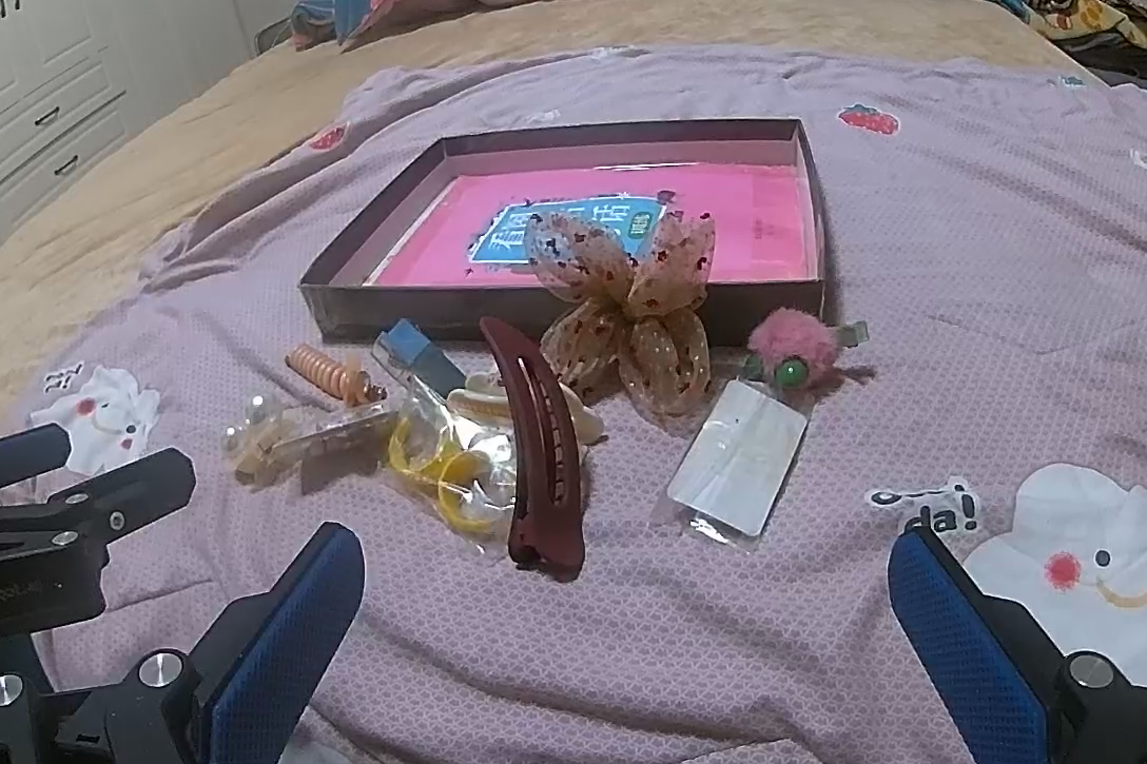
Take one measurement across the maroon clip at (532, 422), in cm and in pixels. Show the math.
True span ≈ 10.1 cm
Endpoints: (521, 333), (553, 576)
Apparent span = sqrt((553 - 521)^2 + (576 - 333)^2) = 245 px
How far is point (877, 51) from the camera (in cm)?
74.9
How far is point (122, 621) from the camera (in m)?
0.231
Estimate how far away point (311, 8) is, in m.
1.382
